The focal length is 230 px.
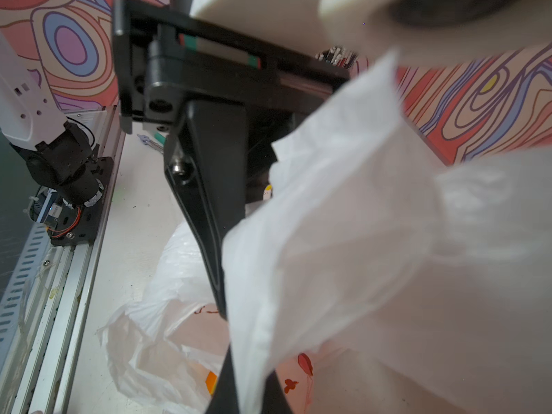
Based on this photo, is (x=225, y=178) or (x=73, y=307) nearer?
(x=225, y=178)

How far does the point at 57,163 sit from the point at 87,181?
77 mm

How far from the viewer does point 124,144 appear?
0.507m

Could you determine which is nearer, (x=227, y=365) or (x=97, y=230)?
(x=227, y=365)

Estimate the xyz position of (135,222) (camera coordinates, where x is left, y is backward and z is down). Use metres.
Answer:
(0.261, -0.399, 0.027)

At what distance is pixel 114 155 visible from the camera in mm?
482

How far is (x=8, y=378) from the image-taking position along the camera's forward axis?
9.92 inches

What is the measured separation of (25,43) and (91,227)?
1.479 ft

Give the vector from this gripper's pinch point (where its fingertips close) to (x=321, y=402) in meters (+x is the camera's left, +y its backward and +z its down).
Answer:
(-0.066, -0.194, 0.168)

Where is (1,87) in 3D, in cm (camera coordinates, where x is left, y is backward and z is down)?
(31.8, -22.8, -13.1)

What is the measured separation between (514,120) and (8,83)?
2.542ft

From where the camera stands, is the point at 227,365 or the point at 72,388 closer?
the point at 227,365

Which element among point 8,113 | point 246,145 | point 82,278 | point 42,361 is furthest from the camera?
point 82,278

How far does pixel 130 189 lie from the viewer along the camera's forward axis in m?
0.437

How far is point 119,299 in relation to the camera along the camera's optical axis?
1.055ft

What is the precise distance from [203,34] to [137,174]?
1.538 feet

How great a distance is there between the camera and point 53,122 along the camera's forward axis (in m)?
0.289

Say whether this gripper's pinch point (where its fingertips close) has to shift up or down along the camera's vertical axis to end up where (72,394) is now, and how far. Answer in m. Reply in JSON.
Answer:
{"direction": "down", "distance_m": 0.167}

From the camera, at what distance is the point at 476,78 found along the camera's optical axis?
0.523 meters

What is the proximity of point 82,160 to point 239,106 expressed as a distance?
0.400 m

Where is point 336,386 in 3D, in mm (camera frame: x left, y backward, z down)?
(-73, -300, 208)

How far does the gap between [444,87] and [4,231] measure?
0.939 metres

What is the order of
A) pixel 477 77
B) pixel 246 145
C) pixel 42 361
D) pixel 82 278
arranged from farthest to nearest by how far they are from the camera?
pixel 477 77 > pixel 82 278 > pixel 42 361 > pixel 246 145

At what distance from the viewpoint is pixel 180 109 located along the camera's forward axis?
3.30 inches

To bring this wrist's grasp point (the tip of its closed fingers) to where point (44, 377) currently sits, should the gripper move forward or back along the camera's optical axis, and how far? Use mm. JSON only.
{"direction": "forward", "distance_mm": 164}

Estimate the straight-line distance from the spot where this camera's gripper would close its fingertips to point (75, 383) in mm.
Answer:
335

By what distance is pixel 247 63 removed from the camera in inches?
3.49
